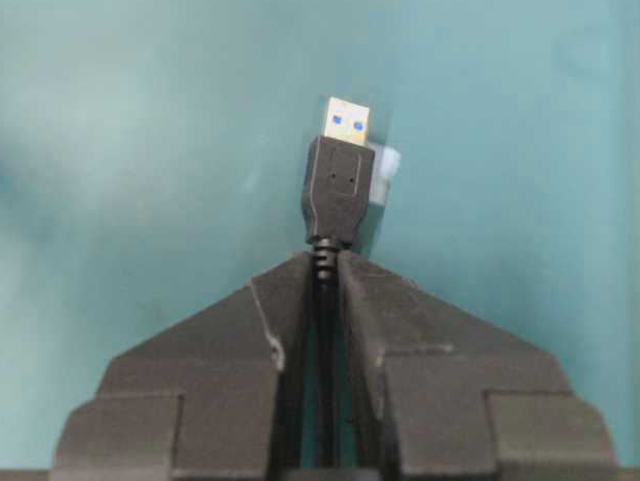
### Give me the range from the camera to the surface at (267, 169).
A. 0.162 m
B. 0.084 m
A.

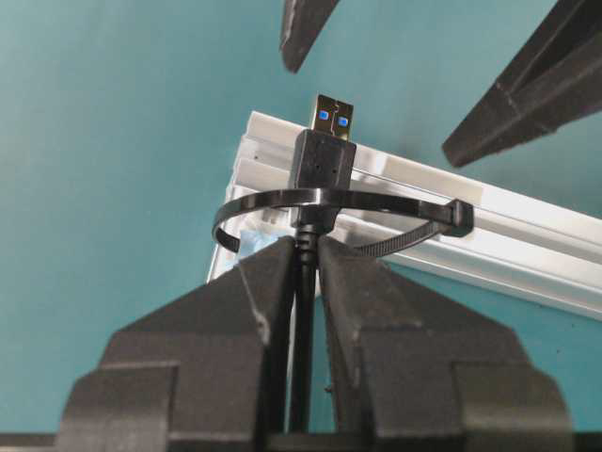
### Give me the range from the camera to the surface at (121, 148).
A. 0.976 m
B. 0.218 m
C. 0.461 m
B.

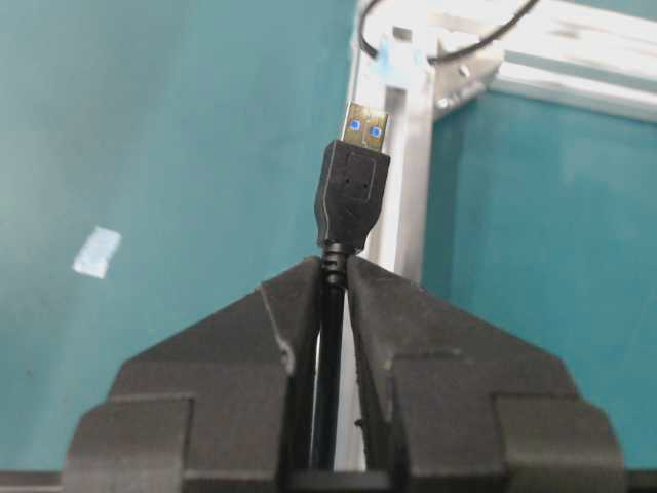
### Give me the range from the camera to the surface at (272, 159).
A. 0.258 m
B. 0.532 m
A.

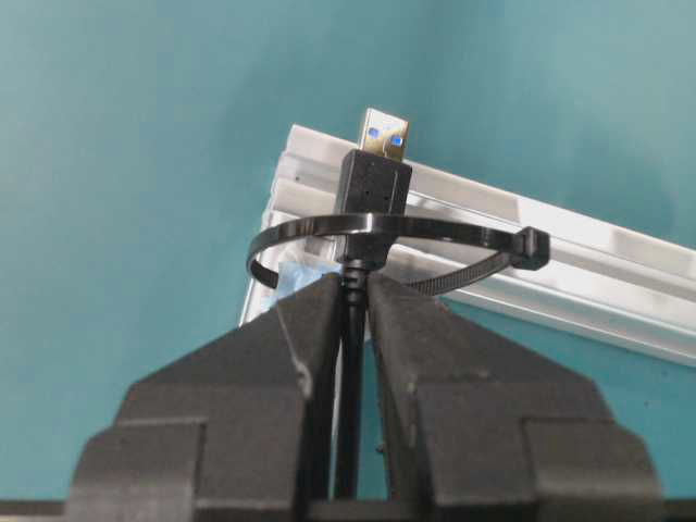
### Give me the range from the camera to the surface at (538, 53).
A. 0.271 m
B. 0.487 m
A.

